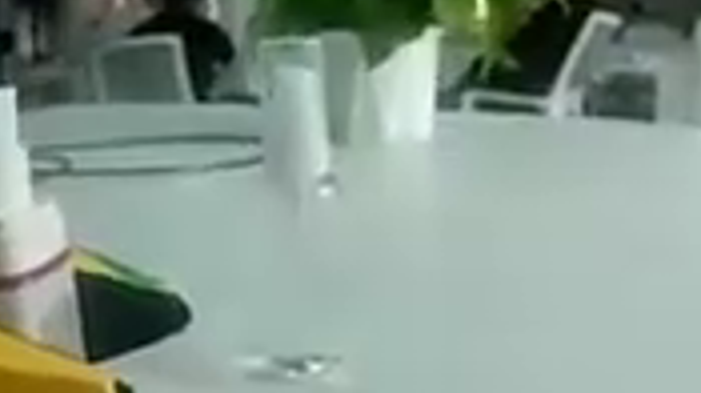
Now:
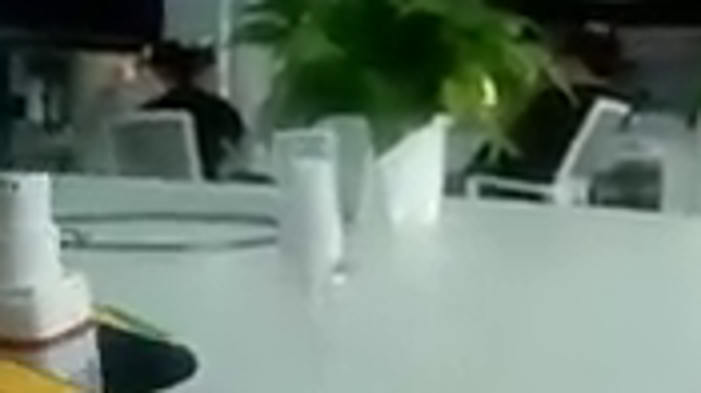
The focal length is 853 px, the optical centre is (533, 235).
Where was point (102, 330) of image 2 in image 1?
[82, 276]
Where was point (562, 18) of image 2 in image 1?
out of view
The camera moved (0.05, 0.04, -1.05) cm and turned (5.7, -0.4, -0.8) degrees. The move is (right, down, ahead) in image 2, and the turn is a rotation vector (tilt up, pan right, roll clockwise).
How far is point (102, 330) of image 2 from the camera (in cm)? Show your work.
Match in image 1: (82, 276)
Lens distortion: too large to triangulate
Depth ≈ 17.6 cm
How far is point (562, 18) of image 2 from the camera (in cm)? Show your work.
Match in image 1: out of view, so can't triangulate
Depth ≈ 509.2 cm
